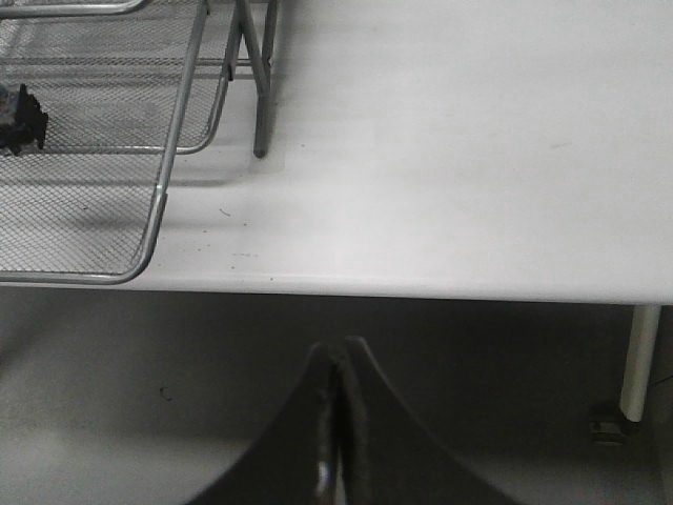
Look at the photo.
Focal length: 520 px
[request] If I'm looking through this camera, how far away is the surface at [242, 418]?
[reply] Approximately 1.048 m.
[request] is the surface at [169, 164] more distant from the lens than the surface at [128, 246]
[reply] Nope.
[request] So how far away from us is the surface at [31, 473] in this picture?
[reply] Approximately 1.093 m.
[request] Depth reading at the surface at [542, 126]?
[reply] Approximately 0.426 m.
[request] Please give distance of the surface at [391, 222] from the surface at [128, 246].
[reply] Approximately 0.208 m.
